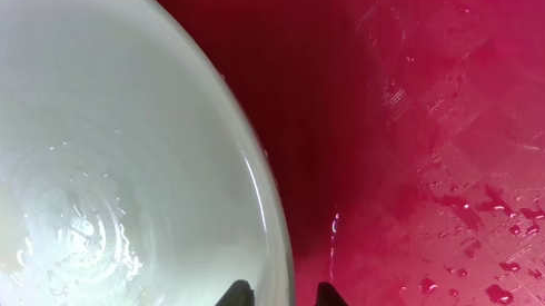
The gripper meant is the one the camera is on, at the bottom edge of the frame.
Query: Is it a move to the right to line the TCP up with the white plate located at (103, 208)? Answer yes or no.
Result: No.
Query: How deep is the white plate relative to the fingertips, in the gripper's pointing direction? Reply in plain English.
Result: Approx. 3.9cm.
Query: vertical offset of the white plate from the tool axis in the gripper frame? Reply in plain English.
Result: The white plate is 0.4cm up.
